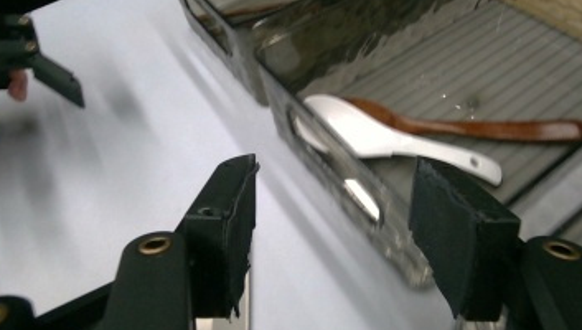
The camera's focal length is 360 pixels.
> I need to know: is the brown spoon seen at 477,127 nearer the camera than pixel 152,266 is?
No.
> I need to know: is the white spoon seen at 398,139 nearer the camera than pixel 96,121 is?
Yes.
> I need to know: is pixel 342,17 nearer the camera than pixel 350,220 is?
No.
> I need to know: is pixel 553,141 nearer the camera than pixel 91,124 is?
Yes.
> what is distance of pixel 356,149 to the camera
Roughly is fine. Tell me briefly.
Maybe 23 centimeters.
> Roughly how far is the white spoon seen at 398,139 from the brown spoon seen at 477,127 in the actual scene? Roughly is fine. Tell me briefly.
Estimated: 6 centimeters.
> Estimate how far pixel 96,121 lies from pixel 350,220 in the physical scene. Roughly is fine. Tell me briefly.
Just about 23 centimeters.
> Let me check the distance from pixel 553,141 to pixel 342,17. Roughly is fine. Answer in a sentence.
I'd say 17 centimeters.
